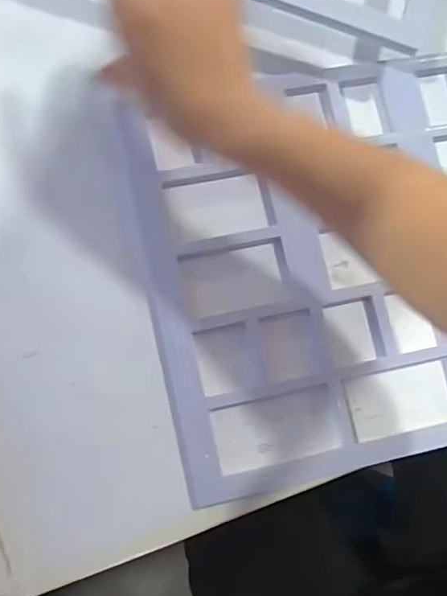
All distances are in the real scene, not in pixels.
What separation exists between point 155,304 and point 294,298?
116 mm

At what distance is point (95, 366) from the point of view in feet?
1.370

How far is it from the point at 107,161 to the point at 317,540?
390mm

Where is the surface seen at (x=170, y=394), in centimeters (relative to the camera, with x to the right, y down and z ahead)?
(-4.3, 8.0, 41.1)

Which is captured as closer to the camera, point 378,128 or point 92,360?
point 92,360

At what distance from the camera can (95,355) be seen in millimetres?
419

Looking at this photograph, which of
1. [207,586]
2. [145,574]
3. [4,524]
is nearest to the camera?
[4,524]

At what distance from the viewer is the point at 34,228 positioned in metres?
0.453

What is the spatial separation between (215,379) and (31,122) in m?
0.270

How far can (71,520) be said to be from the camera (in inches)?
15.37

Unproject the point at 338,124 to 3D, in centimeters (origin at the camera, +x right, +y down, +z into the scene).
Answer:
(10.5, -15.3, 47.9)

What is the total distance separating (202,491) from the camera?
38.4 centimetres

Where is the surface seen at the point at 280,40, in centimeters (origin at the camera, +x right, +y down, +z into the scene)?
(5.6, -23.2, 50.6)

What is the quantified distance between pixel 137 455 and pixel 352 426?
0.179 m

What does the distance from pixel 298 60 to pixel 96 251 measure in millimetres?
256

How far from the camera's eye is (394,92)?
484 millimetres

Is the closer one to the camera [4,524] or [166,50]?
[166,50]

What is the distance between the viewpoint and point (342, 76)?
48.6cm

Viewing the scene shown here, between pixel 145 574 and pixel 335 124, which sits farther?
pixel 145 574

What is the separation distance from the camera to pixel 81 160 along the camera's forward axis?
1.526 ft

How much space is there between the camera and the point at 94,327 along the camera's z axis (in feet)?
1.393

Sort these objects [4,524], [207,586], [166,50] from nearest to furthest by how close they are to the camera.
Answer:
[166,50]
[4,524]
[207,586]

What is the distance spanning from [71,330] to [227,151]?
194mm
